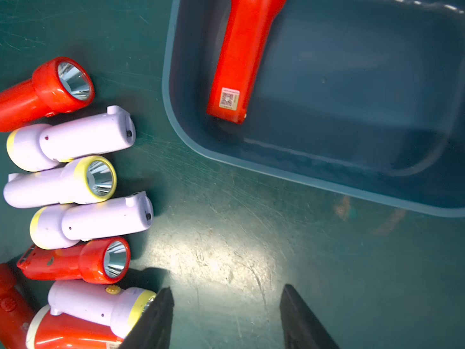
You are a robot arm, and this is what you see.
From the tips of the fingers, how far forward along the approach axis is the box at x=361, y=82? about 5.9 inches
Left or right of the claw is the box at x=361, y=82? right
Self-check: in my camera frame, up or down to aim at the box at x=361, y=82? up
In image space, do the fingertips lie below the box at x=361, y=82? yes
